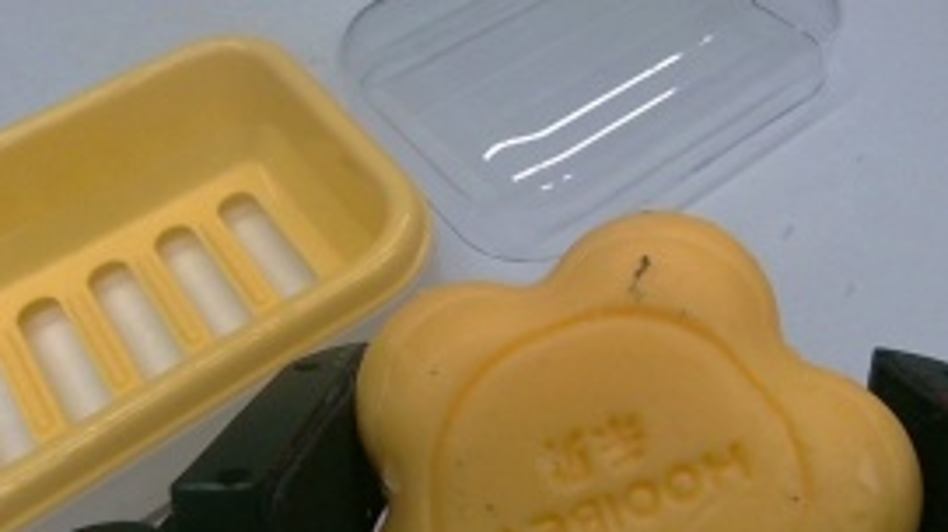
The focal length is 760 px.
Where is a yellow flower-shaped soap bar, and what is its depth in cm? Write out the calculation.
Position in the image: (655, 484)
Edge pixels: (391, 489), (919, 497)
Span in the image = sqrt((919 - 391)^2 + (497 - 489)^2) = 528 px
Physical span: about 5.3 cm
Distance from the camera = focal length * physical span / span in the image = 760 * 5.3 / 528 = 7.6 cm
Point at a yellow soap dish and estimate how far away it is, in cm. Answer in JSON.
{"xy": [64, 288], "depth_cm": 18.2}
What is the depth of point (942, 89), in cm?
22.4
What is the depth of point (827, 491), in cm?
7.1
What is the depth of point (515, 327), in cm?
7.4
